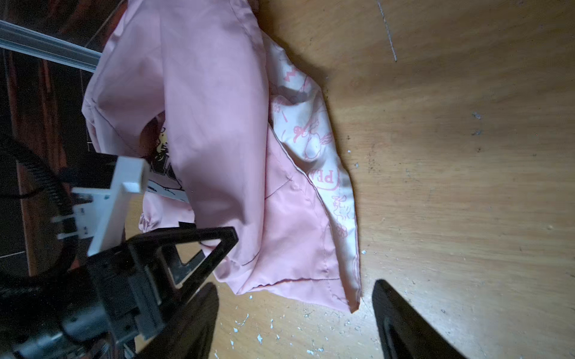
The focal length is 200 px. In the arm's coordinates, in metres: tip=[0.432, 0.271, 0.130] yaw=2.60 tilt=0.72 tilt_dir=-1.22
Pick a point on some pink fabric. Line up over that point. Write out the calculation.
Pink fabric: at (182, 62)
Where the gripper would land: (357, 230)
Error right in the image ~ -0.166 m
Error up in the image ~ 0.160 m
Image right, in the arm's axes = (cos(yaw), sin(yaw)) = (cos(2.60), sin(2.60)) = (-0.857, 0.516)
Image up, in the arm's axes = (-sin(yaw), cos(yaw)) = (-0.516, -0.857)
Move = error right * image right + error up * image up = -0.166 * (-0.857, 0.516) + 0.160 * (-0.516, -0.857) = (0.060, -0.223) m
Target = tip + move = (0.432, 0.271) + (0.060, -0.223) = (0.492, 0.048) m
Length of the move = sqrt(0.060**2 + (-0.223)**2) = 0.231 m
Lined up to begin with (within 0.02 m)? 0.231 >= 0.02, so no
